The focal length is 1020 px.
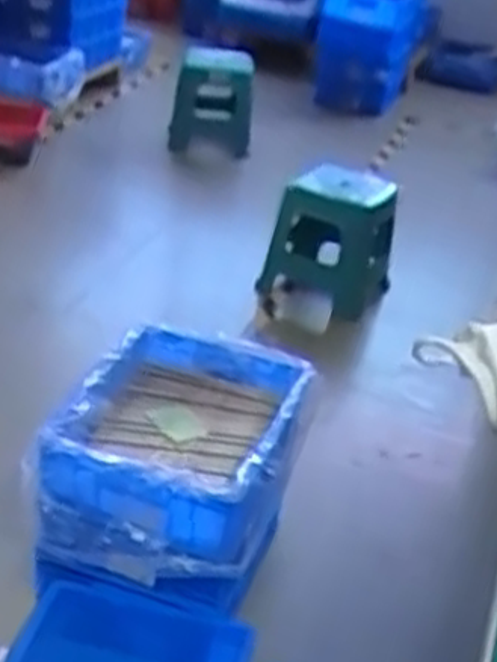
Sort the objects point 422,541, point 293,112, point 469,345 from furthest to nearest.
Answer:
point 293,112, point 422,541, point 469,345

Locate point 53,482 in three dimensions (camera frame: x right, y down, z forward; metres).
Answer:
(-0.254, 0.198, 1.307)

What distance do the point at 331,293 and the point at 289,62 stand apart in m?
0.689

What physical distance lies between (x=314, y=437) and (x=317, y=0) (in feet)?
3.681

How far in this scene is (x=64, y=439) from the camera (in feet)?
4.214

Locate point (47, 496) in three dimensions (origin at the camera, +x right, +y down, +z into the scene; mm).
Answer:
(-266, 218, 1322)

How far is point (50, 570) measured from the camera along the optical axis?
1.363 meters

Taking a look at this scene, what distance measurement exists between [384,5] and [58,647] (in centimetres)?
162.3

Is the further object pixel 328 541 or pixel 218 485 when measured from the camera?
pixel 328 541

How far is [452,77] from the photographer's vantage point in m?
2.867

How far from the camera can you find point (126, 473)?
127.4cm

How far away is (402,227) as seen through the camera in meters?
2.696

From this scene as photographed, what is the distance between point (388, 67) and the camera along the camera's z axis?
2.561 m

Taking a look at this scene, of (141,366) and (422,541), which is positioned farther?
(422,541)

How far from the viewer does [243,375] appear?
1.505 m

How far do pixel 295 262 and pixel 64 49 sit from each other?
2.350 feet

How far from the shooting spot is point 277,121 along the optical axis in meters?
2.410

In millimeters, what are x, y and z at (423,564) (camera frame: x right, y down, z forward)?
(304, 404, 1758)

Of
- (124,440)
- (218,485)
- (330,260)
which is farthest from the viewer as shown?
(330,260)

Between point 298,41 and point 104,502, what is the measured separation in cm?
156.4

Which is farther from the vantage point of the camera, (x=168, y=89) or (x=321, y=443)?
(x=168, y=89)

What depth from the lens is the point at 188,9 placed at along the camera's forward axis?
2.713m

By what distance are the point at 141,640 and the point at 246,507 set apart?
0.859 feet
